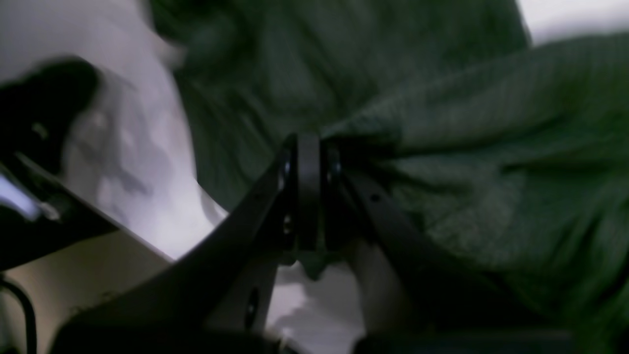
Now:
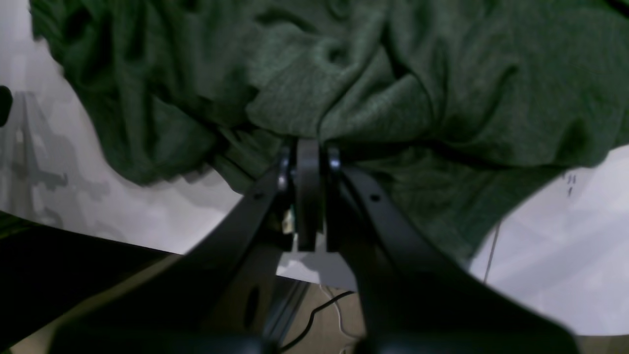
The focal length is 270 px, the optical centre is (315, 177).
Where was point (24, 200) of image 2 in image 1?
[90, 186]
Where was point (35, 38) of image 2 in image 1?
[158, 30]
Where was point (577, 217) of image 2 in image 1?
out of view
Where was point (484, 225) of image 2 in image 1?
out of view
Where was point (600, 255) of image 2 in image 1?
out of view
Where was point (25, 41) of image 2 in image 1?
[144, 28]
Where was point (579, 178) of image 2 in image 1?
out of view
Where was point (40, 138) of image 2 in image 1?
[130, 136]
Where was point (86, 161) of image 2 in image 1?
[177, 181]
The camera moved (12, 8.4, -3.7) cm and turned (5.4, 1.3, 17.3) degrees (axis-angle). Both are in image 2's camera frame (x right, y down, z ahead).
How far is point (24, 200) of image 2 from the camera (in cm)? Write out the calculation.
In image 1: (90, 186)
Lens distortion: small
With the camera's turn undone = (90, 186) rotated by (-5.4, -1.3, -17.3) degrees = (92, 282)
Disparity in y = 282 - 200 = 82 px
Pixels from centre = 282 - 177 = 105 px
Depth = (focal length × move down - pixels from centre × move ahead) / disparity = (270 × 8.4 - 105 × (-3.7)) / 82 = (2268 - (-388.5)) / 82 = 2656.5 / 82 = 32.4 cm
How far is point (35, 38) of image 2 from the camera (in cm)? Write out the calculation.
In image 1: (158, 30)
Lens distortion: too large to triangulate
Depth ≈ 26.7 cm
